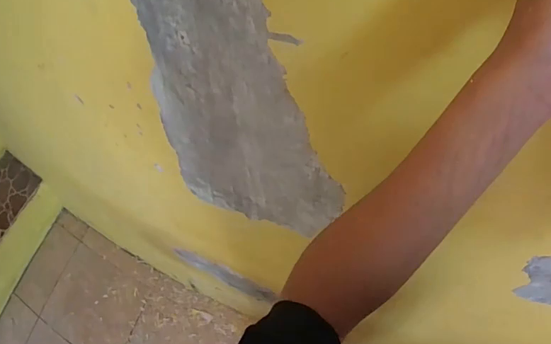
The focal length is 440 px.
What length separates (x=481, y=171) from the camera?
231 millimetres

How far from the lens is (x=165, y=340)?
5.064ft

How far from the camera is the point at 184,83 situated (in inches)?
21.61

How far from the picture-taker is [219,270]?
1.19m

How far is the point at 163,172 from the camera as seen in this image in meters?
0.83

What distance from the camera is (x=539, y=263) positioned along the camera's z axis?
0.54 meters

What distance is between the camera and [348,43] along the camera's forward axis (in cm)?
36.3

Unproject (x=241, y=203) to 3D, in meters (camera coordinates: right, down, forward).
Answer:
(-0.061, 0.054, 0.750)

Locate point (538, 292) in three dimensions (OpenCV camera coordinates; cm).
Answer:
(40.5, 22.1, 60.5)

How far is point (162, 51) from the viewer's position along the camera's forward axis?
0.51 meters

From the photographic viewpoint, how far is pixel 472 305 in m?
0.73
